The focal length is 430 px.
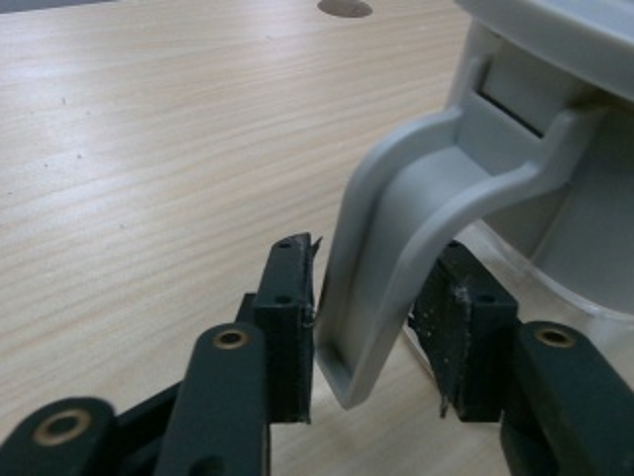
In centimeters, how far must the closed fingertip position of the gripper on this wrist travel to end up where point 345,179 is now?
10.5

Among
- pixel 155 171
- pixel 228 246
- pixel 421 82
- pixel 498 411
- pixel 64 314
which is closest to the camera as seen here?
pixel 498 411

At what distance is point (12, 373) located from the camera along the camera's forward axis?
0.14 m

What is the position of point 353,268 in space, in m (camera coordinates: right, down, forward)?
(0.008, 0.006, 0.087)

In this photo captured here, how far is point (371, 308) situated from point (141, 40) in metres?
0.29

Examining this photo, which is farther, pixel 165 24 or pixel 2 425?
pixel 165 24

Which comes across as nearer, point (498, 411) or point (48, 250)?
point (498, 411)

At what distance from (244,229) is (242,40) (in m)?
0.19

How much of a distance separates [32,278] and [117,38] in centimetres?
21.3

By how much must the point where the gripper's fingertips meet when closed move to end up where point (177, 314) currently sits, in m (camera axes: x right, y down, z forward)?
(-0.063, 0.020, 0.041)

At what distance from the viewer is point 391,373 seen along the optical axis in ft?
0.47

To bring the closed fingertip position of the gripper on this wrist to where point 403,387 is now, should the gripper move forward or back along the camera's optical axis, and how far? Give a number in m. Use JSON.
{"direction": "forward", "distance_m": 0.026}

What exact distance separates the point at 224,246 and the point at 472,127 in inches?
4.79

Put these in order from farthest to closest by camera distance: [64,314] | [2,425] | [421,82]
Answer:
[421,82] > [64,314] > [2,425]

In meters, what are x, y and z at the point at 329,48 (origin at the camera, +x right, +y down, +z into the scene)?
(0.010, -0.140, 0.318)

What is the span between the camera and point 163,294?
159 mm

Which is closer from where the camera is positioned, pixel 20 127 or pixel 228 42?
pixel 20 127

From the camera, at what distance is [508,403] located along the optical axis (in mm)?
72

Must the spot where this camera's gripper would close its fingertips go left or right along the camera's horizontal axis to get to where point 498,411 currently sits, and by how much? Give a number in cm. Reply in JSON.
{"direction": "right", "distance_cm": 1.9}

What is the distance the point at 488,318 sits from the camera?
71mm

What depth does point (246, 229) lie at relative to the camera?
0.18 meters

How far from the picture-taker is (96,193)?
19.4cm

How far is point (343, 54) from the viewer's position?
1.026ft

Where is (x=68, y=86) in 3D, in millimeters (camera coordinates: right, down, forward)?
(-145, -89, 255)

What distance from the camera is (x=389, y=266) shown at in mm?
83

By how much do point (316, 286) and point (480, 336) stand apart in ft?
0.32

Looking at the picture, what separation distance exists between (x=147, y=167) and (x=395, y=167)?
0.533 ft
